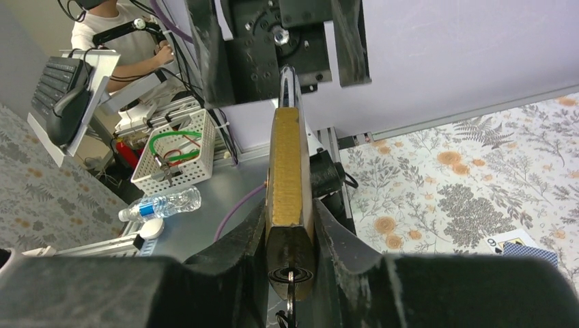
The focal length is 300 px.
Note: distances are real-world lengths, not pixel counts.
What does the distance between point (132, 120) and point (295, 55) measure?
1244 millimetres

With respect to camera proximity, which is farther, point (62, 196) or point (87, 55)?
point (62, 196)

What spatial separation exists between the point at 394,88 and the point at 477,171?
30.3 cm

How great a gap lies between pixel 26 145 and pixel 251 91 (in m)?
2.21

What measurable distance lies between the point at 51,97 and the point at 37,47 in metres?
2.17

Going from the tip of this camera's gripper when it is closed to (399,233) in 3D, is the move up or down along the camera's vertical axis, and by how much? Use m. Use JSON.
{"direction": "down", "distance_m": 0.100}

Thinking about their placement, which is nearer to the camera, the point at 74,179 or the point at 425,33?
the point at 425,33

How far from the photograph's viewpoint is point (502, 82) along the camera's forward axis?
0.75 meters

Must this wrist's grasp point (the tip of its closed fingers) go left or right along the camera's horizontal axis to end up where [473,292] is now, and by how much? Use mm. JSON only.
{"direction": "right", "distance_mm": 20}

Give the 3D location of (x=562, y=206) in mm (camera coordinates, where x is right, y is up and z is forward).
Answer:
(440, -64, 476)

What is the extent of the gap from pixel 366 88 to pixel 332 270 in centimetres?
76.3

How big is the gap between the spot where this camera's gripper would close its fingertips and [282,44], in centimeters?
13.8

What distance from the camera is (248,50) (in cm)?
22.4

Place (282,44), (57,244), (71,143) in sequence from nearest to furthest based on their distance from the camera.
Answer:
(282,44) < (71,143) < (57,244)

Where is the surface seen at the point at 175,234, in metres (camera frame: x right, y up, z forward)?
(-0.280, -0.160, 0.702)

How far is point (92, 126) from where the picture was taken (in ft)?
8.23

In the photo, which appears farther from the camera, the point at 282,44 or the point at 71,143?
the point at 71,143

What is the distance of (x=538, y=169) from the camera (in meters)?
0.54

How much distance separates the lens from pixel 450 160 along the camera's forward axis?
0.62m

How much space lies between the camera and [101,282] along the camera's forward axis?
3.2cm

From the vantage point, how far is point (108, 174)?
2.49 m

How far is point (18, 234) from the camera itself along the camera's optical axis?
5.156ft

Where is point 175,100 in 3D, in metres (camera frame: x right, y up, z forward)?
(-0.547, 0.314, 1.373)

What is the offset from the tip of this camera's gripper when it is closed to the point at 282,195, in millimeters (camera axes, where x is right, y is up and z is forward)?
(-2, 10, -63)

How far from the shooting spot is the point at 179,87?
1.46 meters

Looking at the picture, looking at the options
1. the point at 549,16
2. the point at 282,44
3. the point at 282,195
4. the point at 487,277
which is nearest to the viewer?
the point at 487,277

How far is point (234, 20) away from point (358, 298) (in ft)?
0.74
